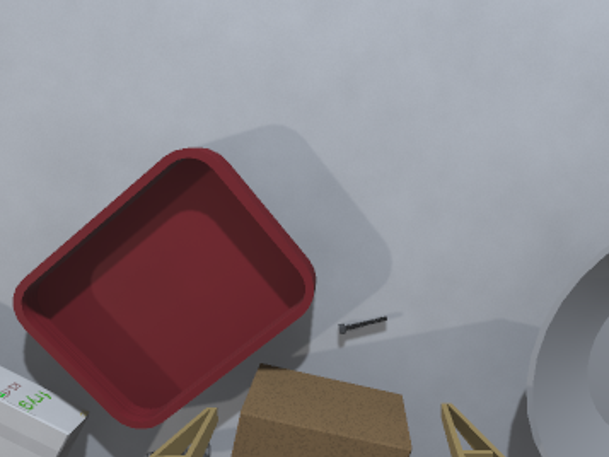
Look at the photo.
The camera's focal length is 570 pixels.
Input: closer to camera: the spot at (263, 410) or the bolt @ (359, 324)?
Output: The spot at (263, 410).
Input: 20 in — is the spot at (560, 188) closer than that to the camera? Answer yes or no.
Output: Yes.
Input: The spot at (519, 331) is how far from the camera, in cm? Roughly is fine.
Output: 27 cm.
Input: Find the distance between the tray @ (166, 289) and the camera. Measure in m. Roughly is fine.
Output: 0.28 m.
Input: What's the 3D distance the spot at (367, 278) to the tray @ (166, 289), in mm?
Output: 96 mm.
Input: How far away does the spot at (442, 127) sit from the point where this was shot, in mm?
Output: 256 mm.
